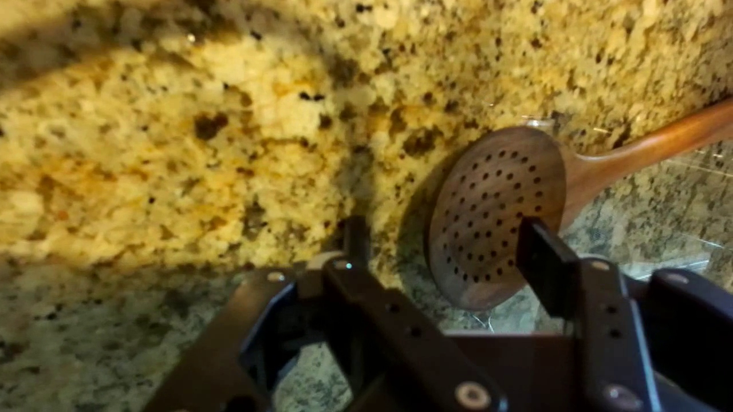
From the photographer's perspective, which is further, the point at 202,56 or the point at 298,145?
the point at 298,145

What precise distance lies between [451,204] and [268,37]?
3.75 inches

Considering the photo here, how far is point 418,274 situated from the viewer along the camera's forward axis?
0.635 ft

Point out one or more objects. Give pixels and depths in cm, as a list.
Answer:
- speckled granite counter [172,143]: 12.9 cm
- wooden spoon [486,206]: 18.6 cm

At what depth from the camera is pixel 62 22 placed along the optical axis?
0.108 m

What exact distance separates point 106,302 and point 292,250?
62 mm

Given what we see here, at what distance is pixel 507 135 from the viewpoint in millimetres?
172

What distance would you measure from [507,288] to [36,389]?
189mm

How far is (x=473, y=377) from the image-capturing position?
0.240 ft

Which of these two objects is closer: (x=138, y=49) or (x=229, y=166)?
(x=138, y=49)

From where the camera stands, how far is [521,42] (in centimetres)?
17.6

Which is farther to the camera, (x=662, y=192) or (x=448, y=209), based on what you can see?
(x=662, y=192)

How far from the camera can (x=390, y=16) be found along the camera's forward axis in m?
0.148

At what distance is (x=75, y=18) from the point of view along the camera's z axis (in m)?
0.109

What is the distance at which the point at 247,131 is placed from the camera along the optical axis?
0.452 ft

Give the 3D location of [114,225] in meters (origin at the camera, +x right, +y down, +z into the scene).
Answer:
(-0.079, 0.006, 0.129)

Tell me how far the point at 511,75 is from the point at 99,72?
5.93 inches

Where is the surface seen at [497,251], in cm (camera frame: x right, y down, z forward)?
(6.0, 2.1, 19.7)
